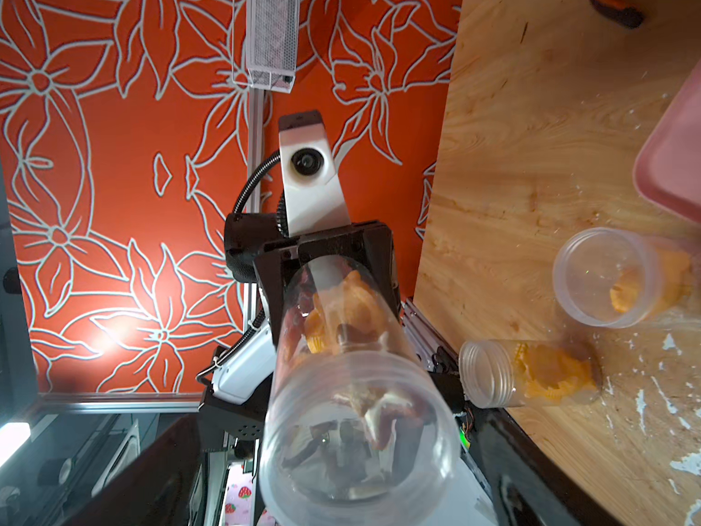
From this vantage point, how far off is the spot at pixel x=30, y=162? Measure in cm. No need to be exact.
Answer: That's 60 centimetres.
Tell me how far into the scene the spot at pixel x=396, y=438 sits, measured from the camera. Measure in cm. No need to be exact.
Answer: I'd estimate 9 centimetres.
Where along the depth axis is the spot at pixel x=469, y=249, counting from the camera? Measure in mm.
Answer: I'd say 577 millimetres.
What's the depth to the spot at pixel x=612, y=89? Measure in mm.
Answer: I'd say 333 millimetres.
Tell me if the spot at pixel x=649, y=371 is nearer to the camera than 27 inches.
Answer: Yes.
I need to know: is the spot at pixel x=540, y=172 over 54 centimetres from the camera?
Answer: No.
